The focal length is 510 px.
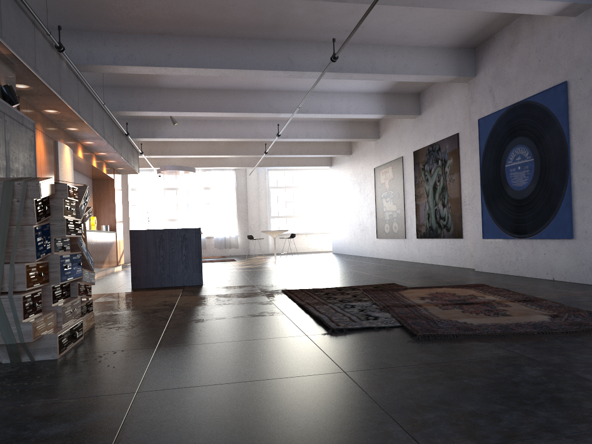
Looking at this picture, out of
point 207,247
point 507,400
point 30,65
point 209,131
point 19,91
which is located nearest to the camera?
point 507,400

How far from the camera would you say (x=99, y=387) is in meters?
2.74

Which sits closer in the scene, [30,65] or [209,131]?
[30,65]

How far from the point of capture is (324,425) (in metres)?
2.07

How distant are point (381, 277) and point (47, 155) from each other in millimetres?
5630

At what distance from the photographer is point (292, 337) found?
3881 mm

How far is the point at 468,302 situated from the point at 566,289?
1811mm

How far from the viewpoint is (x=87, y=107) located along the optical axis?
8.34 m

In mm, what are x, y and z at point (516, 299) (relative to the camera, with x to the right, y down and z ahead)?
(2031, 680, 5230)

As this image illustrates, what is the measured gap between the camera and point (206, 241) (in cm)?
2205

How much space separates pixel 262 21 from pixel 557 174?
15.7 ft

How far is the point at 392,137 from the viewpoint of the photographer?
45.4ft

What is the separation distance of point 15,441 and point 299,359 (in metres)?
1.58

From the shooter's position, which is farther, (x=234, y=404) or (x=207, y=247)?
(x=207, y=247)

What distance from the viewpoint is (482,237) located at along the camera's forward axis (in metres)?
9.03

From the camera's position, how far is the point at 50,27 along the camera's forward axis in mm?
7534

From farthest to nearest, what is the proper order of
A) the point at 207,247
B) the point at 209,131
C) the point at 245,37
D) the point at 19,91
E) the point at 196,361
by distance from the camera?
the point at 207,247, the point at 209,131, the point at 245,37, the point at 19,91, the point at 196,361

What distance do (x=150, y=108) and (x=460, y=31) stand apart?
6.31m

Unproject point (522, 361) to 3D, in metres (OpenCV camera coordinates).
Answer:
(1.17, 0.74, 2.93)

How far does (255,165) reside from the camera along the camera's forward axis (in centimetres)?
1979

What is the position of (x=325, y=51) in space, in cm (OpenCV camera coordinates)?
(13, -302, 853)

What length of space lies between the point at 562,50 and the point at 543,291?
10.9 ft

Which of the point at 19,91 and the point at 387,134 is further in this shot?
the point at 387,134
